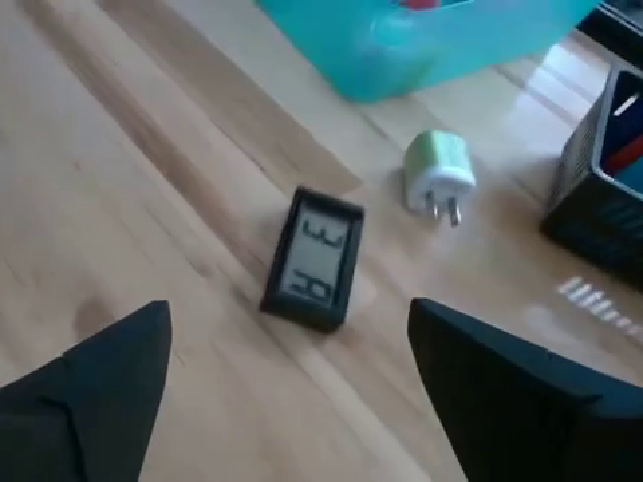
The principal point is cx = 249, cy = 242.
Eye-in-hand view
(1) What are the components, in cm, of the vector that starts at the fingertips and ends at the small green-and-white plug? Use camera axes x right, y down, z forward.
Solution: (7.8, -5.5, 10.4)
